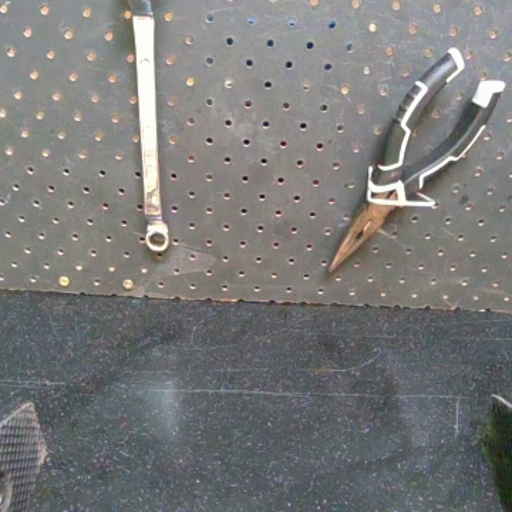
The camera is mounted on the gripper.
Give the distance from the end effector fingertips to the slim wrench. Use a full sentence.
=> The slim wrench lies roughly 25.8 centimeters from the fingertips.
